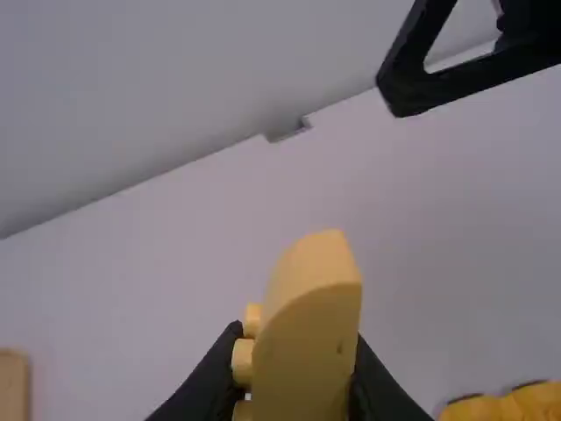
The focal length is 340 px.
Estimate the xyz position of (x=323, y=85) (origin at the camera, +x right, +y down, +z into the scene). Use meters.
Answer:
(0.054, -0.193, 0.513)

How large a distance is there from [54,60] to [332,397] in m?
0.426

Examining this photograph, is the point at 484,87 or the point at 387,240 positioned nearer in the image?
the point at 484,87

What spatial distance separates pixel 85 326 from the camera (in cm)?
34.1

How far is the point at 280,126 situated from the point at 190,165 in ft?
0.465

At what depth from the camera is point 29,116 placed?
0.376 m

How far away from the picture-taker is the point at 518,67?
0.361 feet

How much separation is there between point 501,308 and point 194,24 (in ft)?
1.399

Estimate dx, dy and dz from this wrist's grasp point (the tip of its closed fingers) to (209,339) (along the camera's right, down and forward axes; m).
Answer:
(-0.073, 0.082, 0.220)

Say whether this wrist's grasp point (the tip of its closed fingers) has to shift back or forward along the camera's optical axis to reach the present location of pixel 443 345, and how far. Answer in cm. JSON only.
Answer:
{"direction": "forward", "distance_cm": 19.0}

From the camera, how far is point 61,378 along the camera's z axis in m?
0.311

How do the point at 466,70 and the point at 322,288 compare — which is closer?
the point at 322,288

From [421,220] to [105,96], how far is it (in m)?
0.384

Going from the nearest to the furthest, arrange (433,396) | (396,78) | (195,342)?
1. (396,78)
2. (433,396)
3. (195,342)

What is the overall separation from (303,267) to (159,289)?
32.1cm

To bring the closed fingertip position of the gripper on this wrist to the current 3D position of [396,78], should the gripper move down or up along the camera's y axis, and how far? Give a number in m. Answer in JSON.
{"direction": "up", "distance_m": 0.073}

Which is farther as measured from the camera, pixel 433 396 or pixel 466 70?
pixel 433 396

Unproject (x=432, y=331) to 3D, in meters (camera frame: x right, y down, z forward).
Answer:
(0.124, 0.101, 0.292)

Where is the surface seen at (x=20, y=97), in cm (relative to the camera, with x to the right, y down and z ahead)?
(-28.6, -12.4, 36.2)

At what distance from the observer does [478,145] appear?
0.422 m

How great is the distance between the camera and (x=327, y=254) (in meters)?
0.076

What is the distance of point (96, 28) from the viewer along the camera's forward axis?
1.144ft

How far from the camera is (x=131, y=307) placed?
1.140ft

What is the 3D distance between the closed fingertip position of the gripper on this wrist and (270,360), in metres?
0.026

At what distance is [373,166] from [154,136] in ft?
0.948

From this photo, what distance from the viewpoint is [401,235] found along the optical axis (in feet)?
1.171

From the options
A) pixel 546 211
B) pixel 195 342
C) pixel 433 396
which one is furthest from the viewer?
pixel 546 211
